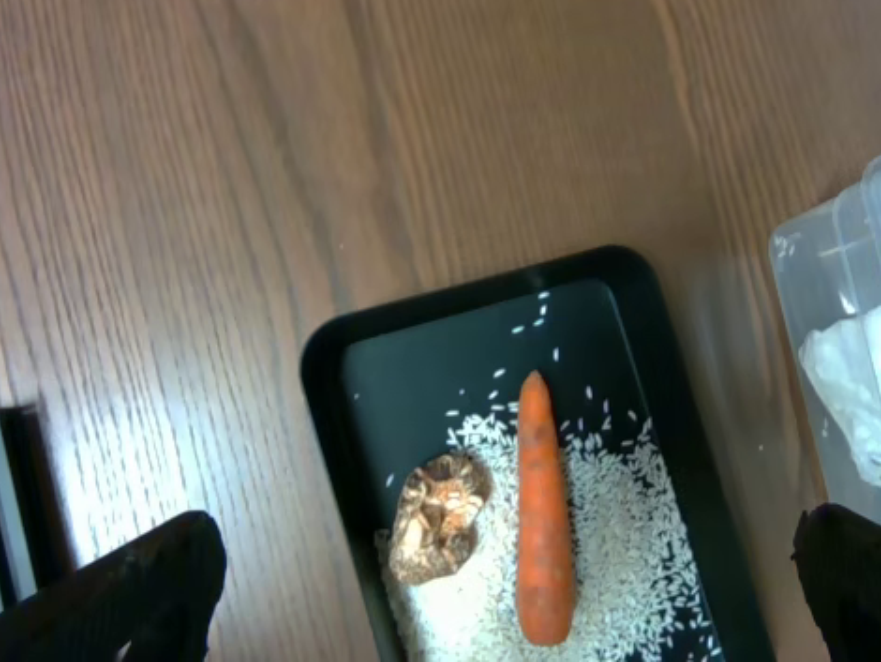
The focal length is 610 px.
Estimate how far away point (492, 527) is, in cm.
32.1
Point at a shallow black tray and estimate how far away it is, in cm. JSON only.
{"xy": [405, 353], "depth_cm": 32.5}
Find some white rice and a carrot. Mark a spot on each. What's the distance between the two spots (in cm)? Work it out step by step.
White rice: pixel (456, 614), depth ≈ 31.3 cm
Carrot: pixel (542, 542), depth ≈ 30.7 cm
Gap across the image ≈ 5.9 cm
Depth gap = 31.3 − 30.7 = 0.6 cm
Distance = √(gap across the image² + depth gap²) = √(5.9² + 0.6²) = 5.9 cm
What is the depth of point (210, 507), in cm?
29.7
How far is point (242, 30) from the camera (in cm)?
32.7
